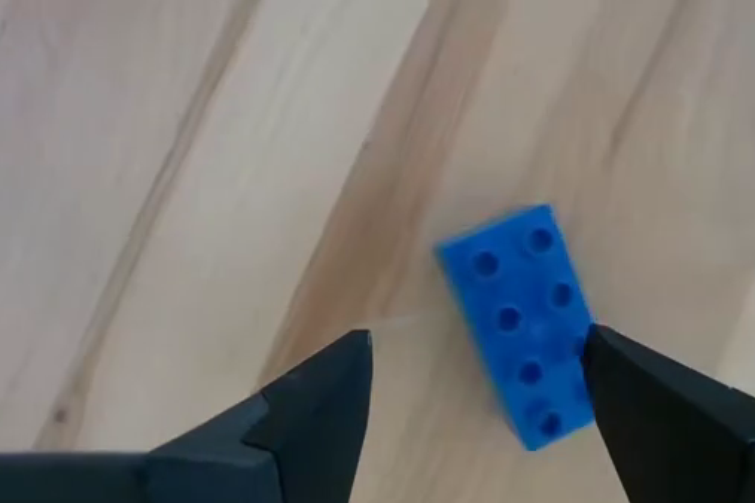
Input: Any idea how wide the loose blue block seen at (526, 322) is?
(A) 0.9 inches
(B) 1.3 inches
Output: (B) 1.3 inches
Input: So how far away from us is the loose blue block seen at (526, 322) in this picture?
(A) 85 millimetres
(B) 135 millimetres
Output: (B) 135 millimetres
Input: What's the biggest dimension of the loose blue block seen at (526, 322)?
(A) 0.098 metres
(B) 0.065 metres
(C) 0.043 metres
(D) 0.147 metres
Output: (B) 0.065 metres
